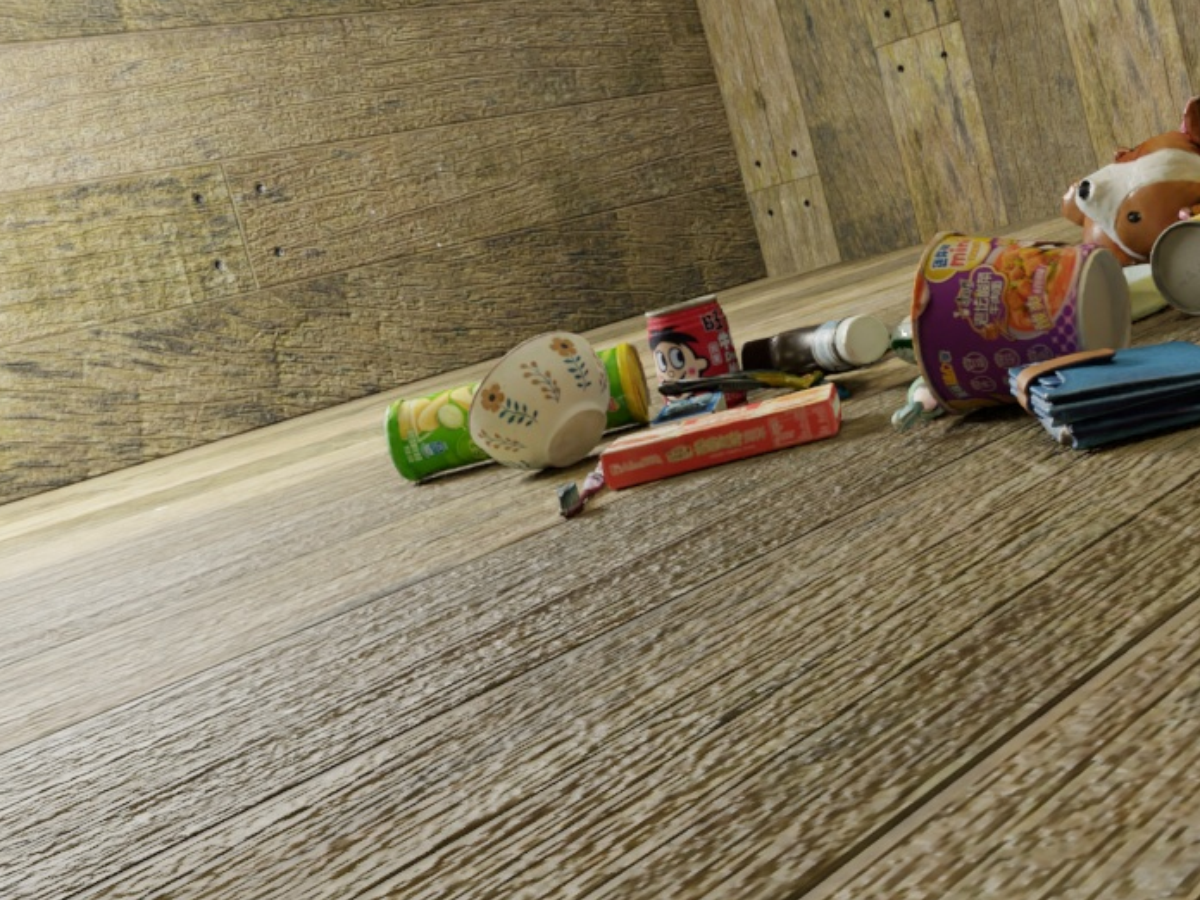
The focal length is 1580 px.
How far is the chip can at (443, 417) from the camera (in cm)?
134.5
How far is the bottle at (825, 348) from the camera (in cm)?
123.3
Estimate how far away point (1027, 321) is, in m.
0.865
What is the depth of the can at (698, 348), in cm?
128.2
